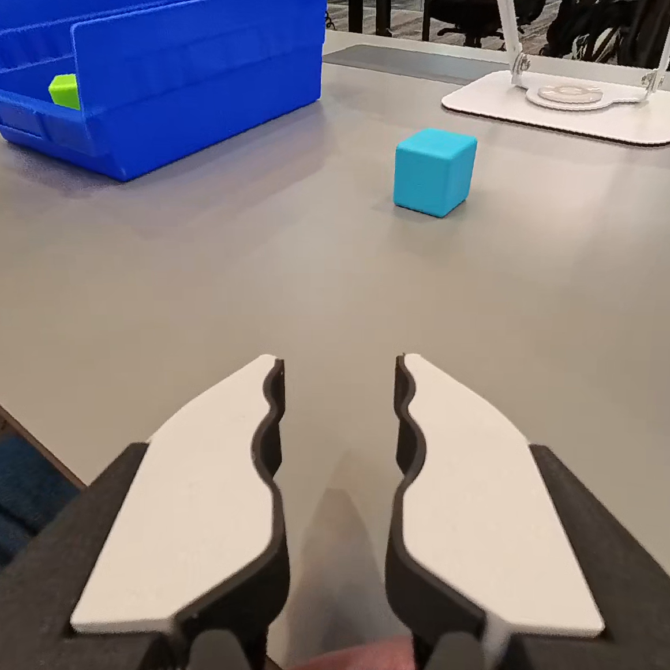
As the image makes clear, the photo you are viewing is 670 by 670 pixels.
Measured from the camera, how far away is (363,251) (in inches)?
12.01

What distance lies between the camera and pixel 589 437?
185 millimetres

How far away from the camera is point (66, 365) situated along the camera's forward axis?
0.23 m

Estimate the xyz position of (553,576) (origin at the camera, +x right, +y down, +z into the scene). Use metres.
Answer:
(0.032, 0.036, 0.063)

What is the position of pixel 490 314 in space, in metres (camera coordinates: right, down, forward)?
(0.083, -0.009, 0.250)

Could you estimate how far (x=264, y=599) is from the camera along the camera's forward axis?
0.07 metres

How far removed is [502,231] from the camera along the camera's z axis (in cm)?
31.8

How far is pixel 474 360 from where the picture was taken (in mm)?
223

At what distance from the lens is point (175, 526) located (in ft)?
0.24

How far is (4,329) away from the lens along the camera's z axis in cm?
25.6

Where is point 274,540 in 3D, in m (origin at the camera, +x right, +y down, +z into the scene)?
(-0.009, 0.033, 0.069)

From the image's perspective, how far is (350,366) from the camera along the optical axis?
22.3 centimetres
